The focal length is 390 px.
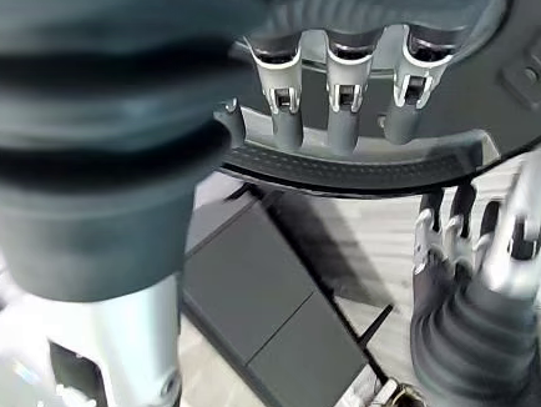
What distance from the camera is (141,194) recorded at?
6.1cm

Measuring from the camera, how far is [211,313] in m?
0.988

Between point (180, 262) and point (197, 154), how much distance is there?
29mm

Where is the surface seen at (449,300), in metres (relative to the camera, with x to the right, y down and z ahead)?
(0.100, 0.054, 0.209)

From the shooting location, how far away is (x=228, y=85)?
7.1 cm

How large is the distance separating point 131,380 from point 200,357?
38.06 inches

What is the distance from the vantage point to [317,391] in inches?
43.93

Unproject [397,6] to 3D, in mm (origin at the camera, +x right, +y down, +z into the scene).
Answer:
(28, -42, 88)

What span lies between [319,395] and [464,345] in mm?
1062

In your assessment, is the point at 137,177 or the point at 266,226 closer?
the point at 137,177

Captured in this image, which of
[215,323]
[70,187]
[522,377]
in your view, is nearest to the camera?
[70,187]

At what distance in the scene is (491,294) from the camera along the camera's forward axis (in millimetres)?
188

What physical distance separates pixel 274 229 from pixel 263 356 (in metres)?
0.351

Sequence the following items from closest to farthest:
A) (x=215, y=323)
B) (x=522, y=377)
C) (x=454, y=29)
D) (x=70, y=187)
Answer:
(x=70, y=187), (x=454, y=29), (x=522, y=377), (x=215, y=323)

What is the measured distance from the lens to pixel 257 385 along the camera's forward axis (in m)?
1.035

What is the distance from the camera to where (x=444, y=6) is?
0.091 meters

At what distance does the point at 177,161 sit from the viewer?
6.5 cm

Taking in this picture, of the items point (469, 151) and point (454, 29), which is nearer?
point (454, 29)

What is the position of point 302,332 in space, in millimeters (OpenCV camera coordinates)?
(92, 373, 1102)

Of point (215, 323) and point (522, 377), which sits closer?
point (522, 377)

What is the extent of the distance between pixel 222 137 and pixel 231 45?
1.5cm

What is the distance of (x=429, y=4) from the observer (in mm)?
90

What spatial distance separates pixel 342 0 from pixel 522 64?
19.6 centimetres
